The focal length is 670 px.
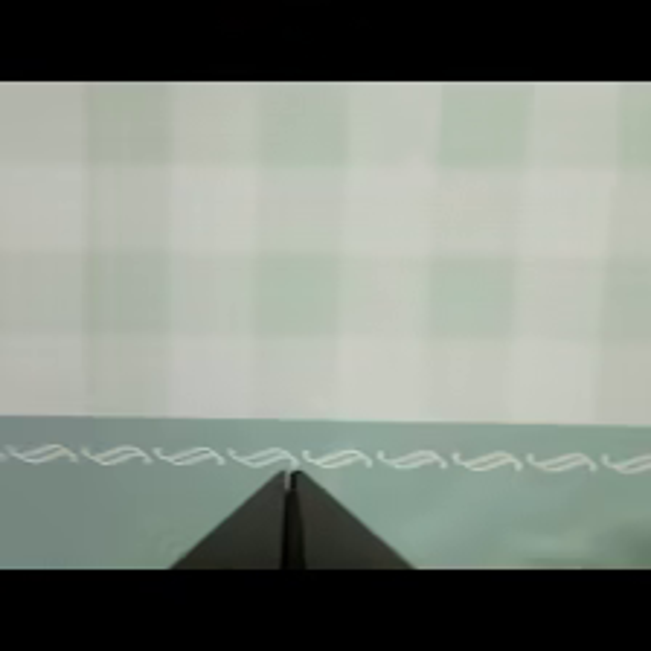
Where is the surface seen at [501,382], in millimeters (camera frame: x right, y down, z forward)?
(105, 10, 321)

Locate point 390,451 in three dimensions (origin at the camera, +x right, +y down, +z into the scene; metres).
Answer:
(0.053, 0.044, 0.327)

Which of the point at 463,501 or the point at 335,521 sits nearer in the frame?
the point at 335,521

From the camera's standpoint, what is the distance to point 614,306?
31.5cm

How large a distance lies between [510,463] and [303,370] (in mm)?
112

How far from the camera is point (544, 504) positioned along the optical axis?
32.9 centimetres

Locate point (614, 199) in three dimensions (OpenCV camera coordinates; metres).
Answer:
(0.153, -0.075, 0.308)

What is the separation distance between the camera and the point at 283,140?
1.014 ft

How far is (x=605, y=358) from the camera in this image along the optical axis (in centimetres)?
31.8

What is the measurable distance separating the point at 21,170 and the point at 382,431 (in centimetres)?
21.1

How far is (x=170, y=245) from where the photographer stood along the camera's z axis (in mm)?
315

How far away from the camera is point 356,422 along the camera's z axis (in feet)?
1.06

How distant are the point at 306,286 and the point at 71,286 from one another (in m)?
0.11

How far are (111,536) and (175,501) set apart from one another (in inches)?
1.47

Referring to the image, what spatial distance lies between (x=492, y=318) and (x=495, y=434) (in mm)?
57

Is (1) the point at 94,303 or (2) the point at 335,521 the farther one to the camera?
(1) the point at 94,303

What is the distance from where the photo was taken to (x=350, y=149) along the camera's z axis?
309 mm

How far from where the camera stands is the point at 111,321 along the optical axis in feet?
1.05

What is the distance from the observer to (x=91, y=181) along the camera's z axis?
313mm

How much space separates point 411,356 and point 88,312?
0.16 meters
